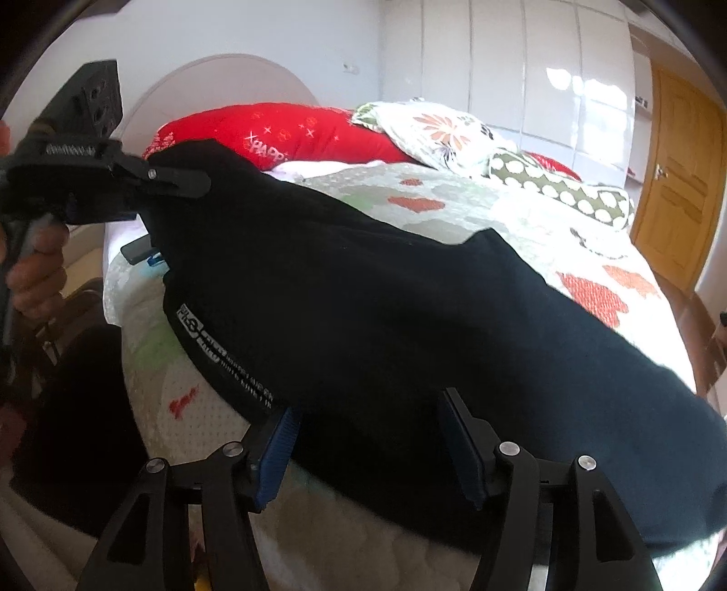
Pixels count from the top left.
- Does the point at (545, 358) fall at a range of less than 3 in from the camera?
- no
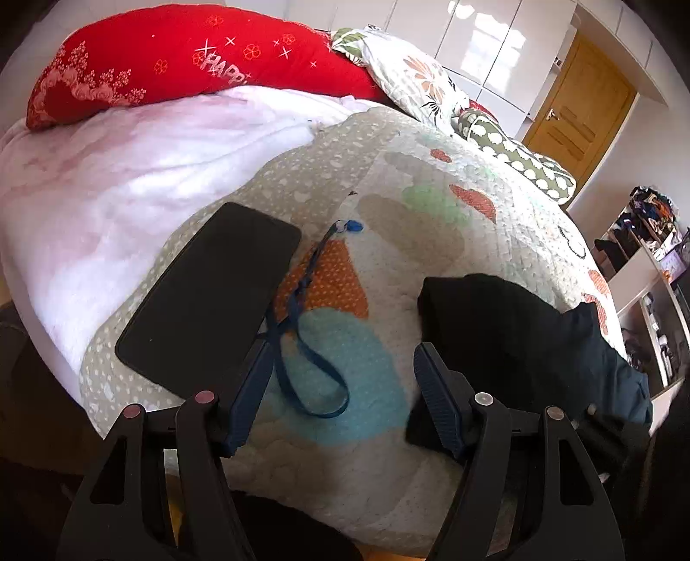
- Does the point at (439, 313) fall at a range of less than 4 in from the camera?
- no
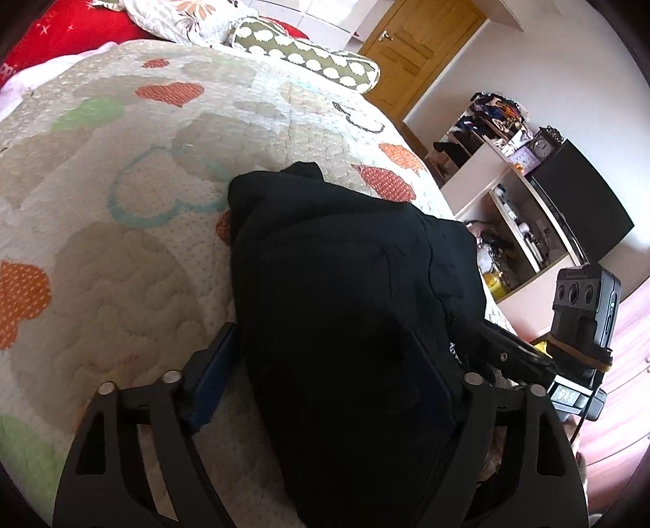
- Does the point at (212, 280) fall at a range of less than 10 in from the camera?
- yes
